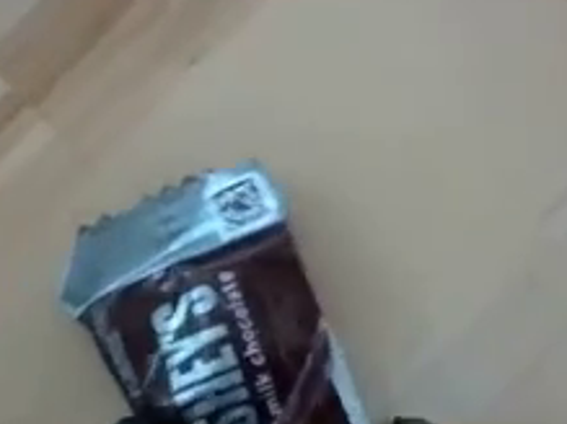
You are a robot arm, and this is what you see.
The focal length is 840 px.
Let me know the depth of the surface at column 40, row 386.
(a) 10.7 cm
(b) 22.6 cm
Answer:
a
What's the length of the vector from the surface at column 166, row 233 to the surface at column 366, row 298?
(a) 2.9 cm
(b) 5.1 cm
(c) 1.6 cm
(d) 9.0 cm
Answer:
a
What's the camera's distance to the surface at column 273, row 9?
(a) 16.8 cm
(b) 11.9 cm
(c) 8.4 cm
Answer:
b
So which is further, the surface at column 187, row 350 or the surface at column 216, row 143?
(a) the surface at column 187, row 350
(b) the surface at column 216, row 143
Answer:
b
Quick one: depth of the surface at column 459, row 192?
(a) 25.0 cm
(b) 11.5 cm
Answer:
b
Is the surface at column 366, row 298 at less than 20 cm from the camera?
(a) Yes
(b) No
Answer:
a
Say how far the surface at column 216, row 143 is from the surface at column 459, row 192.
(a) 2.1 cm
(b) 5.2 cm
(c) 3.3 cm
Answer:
c
